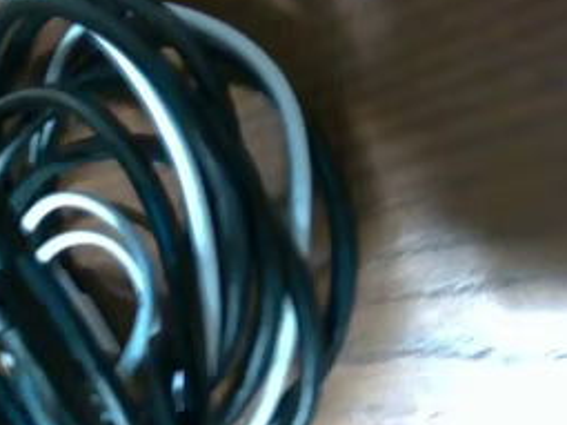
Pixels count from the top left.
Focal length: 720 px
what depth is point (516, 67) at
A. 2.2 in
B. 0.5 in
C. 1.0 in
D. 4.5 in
D. 4.5 in

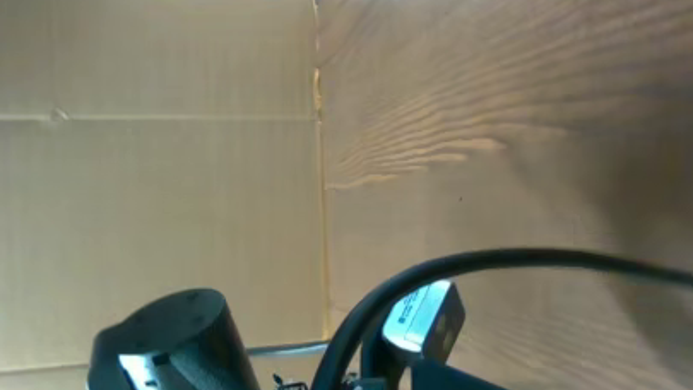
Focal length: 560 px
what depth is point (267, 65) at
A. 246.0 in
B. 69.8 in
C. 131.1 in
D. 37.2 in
D. 37.2 in

